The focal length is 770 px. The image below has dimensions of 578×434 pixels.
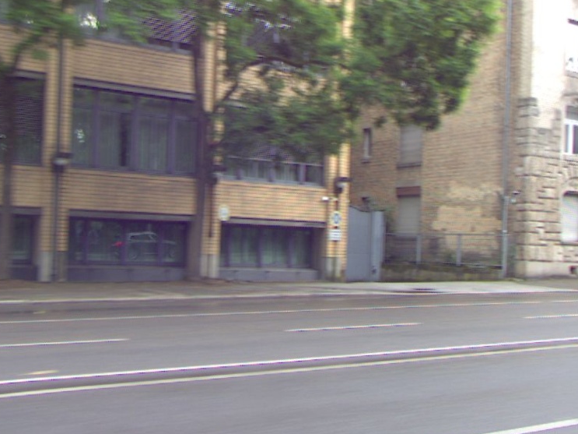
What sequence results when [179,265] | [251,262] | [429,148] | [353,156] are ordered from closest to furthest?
[179,265]
[251,262]
[429,148]
[353,156]

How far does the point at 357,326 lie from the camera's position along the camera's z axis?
12.8 metres

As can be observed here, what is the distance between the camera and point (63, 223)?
24.7 m

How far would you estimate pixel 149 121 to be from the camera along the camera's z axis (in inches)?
1071

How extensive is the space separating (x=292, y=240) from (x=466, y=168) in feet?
26.5

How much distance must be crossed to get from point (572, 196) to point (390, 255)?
317 inches

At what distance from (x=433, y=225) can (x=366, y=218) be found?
3056mm

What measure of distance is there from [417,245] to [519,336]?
2365 centimetres

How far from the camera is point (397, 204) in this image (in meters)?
37.0

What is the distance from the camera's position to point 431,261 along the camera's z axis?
33719 mm

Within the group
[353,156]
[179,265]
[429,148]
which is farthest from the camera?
[353,156]

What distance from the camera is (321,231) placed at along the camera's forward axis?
103 feet

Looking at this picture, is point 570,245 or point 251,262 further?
point 570,245

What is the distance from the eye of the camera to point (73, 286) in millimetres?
18574

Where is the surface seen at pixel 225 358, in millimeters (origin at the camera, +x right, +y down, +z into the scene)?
(-747, 1566, 8732)

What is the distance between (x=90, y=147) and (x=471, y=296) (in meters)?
13.3

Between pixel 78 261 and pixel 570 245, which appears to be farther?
pixel 570 245

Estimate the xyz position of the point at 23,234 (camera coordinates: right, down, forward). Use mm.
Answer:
(-8970, 576, 25022)

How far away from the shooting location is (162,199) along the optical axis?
26967 millimetres

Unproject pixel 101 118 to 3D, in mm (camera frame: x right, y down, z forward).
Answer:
(-6594, -3318, 26362)

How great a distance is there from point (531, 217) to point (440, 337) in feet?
70.7

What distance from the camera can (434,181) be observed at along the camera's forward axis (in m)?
35.0

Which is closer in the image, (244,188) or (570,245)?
(244,188)
